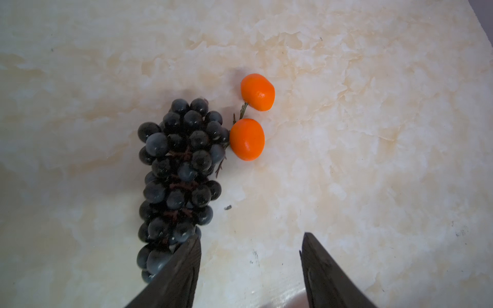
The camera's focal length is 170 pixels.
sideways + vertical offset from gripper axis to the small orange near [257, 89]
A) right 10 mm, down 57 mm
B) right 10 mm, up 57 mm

B) right 10 mm, up 57 mm

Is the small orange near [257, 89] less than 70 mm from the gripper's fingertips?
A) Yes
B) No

B) No

